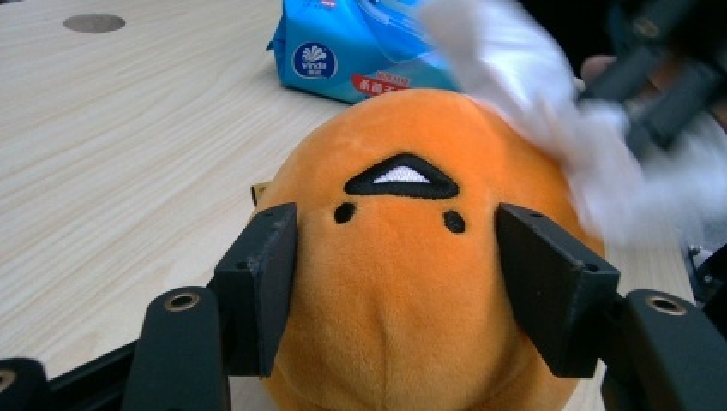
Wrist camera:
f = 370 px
How far does the surface at (302, 86) lie from the point of view of this shot, in m? Digits only. 0.302
How far into the scene is the surface at (686, 218), counting from the camera, in m? Digits only. 0.105
The surface at (81, 300) and the surface at (702, 182): which one is nearer to the camera? surface at (702, 182)
What's the distance to the surface at (398, 225) from the camera position, in m? Digits only. 0.084
How far are the surface at (81, 300) and the surface at (302, 86) from each other, in m? Digits only. 0.212
Could you estimate how far the surface at (710, 279) is from the camera, in m? Digits only. 1.122
